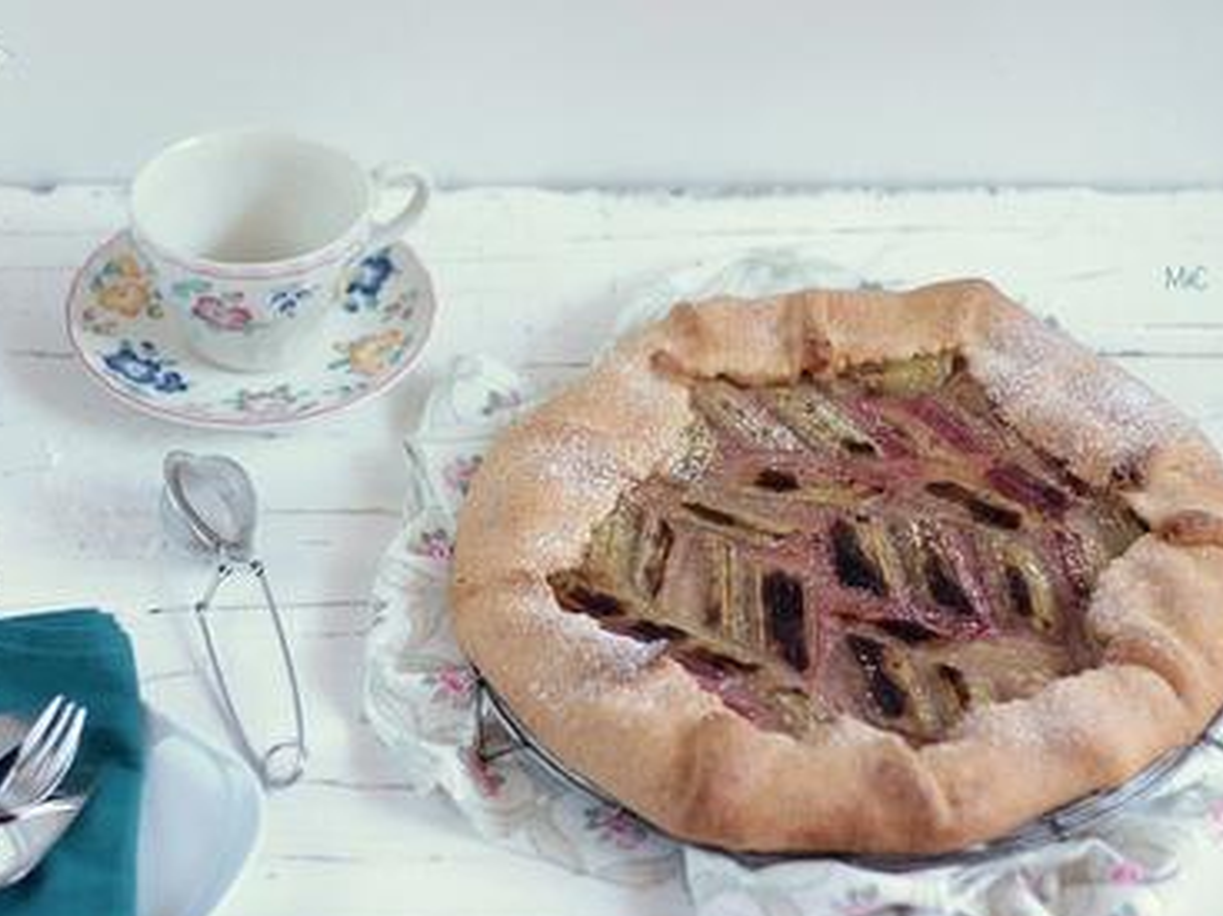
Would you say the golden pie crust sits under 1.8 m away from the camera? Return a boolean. True
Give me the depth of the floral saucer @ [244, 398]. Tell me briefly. About 1.276 m.
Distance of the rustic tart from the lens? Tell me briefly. Close to 1.164 m.
